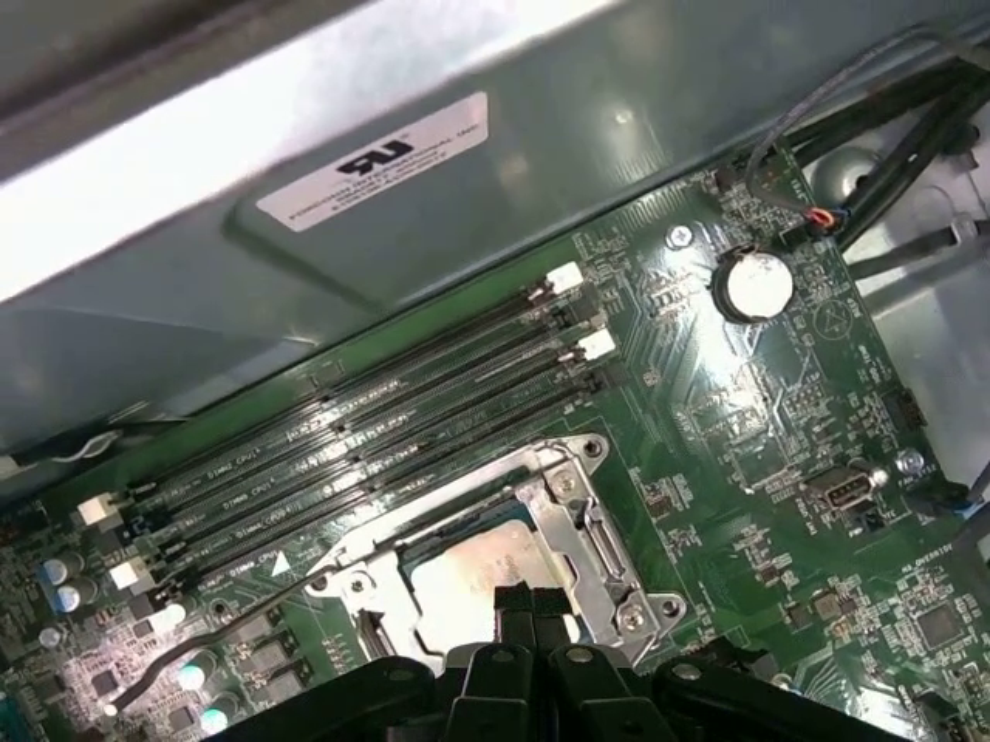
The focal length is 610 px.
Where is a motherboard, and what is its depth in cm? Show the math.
Pixel: (655, 418)
Opposite edges: (131, 451), (929, 449)
Apparent size = sqrt((929 - 131)^2 + (451 - 449)^2) = 798 px
Real size: about 25.2 cm
Depth = focal length * real size / apparent size = 610 * 25.2 / 798 = 19.3 cm
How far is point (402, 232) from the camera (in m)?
0.114
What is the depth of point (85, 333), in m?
0.090
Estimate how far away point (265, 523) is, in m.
0.190
